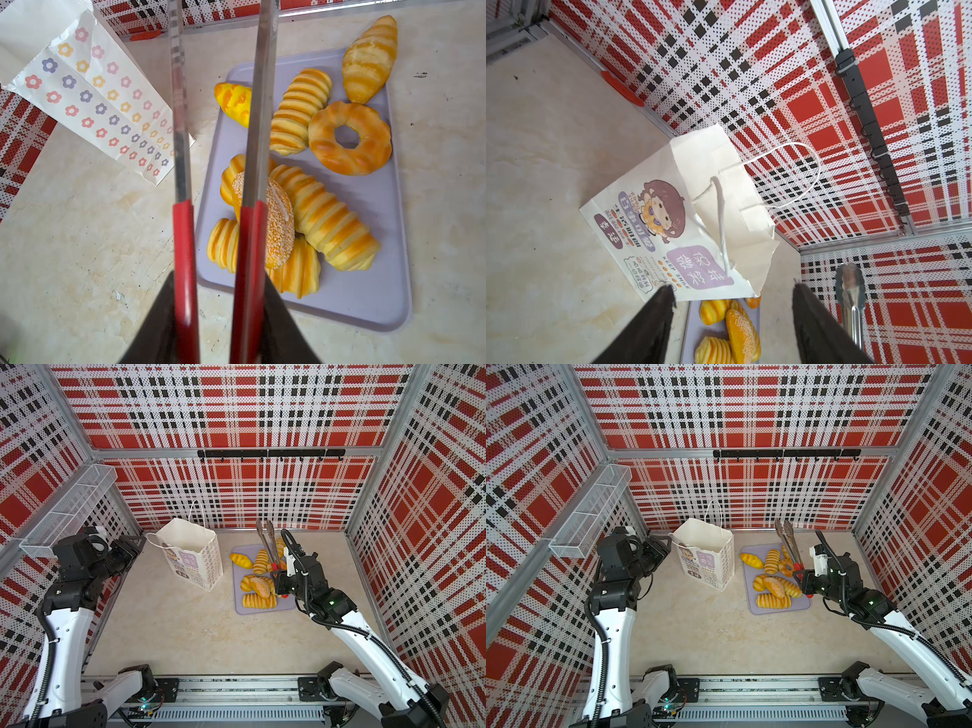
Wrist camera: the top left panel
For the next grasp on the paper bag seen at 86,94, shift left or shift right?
Left
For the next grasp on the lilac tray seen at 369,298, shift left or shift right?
Right
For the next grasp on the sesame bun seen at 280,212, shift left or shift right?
Right
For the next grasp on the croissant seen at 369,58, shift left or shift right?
Right
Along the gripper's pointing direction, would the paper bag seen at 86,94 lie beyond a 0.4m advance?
No
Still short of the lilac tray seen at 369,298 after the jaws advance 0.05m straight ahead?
Yes
